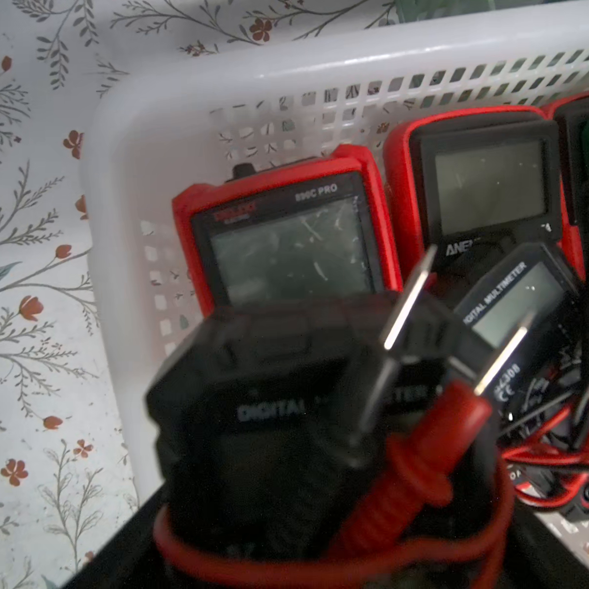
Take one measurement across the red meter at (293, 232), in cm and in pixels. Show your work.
Real size ~ 7.8 cm
Opposite edges: (185, 254), (388, 213)
Size in the image = sqrt((388 - 185)**2 + (254 - 213)**2) = 207 px
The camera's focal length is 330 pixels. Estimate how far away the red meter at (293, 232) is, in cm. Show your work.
Depth = focal length * real size / size in the image = 330 * 7.8 / 207 = 12.4 cm
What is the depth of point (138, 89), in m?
0.131
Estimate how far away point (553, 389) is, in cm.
13.1
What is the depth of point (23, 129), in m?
0.219
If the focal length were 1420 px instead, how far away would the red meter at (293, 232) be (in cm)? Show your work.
Depth = focal length * real size / size in the image = 1420 * 7.8 / 207 = 53.5 cm
